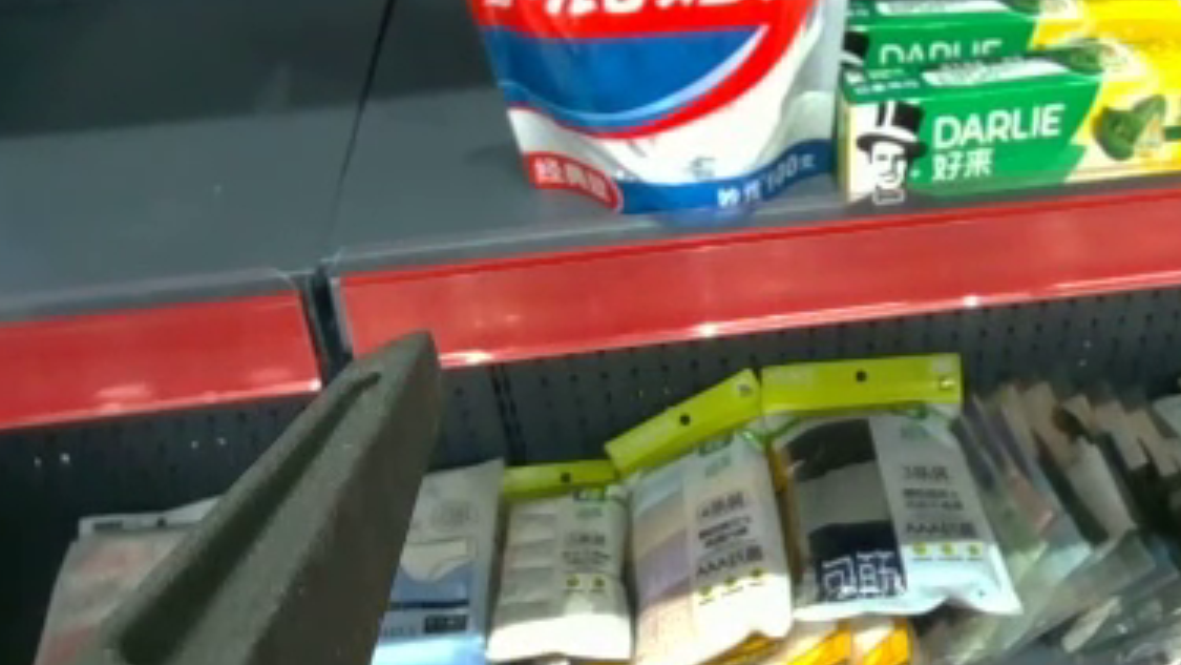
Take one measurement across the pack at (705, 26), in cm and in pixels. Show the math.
Physical size ≈ 13.1 cm
Edge pixels: (480, 26), (842, 26)
Size in pixels = 842 − 480 = 362 px
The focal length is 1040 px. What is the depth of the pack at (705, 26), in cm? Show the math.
Distance from the camera = focal length × physical size / size in pixels = 1040 × 13.1 / 362 = 37.6 cm
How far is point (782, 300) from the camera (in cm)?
41.6
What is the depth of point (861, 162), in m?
0.40
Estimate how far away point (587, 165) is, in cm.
40.7
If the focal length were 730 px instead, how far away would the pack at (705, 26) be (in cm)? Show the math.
Distance from the camera = focal length × physical size / size in pixels = 730 × 13.1 / 362 = 26.4 cm
